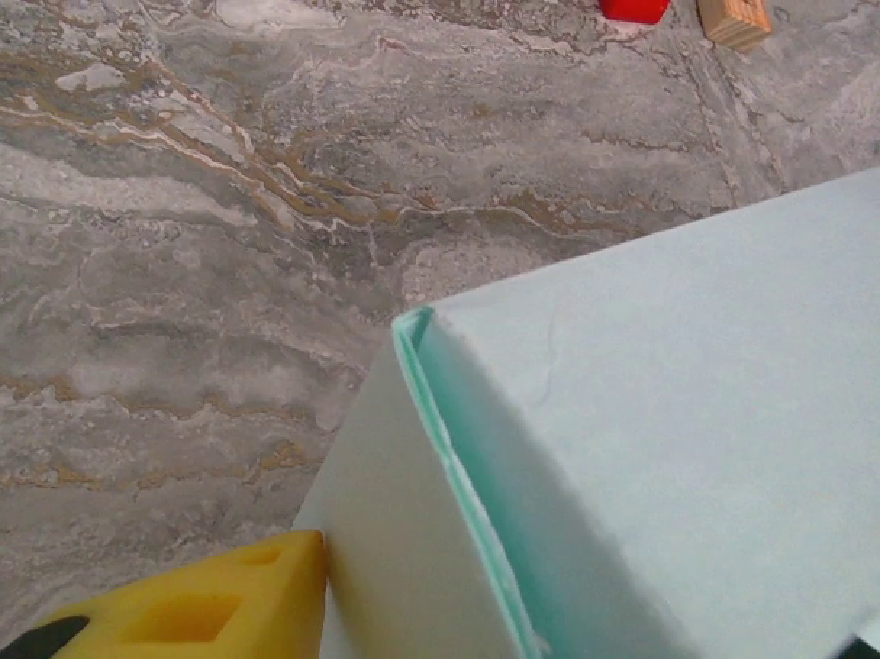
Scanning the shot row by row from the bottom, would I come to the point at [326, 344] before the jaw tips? No.
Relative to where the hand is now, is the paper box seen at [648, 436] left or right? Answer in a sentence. The paper box seen at [648, 436] lies to the gripper's right.
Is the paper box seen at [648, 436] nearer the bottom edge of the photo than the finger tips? No.
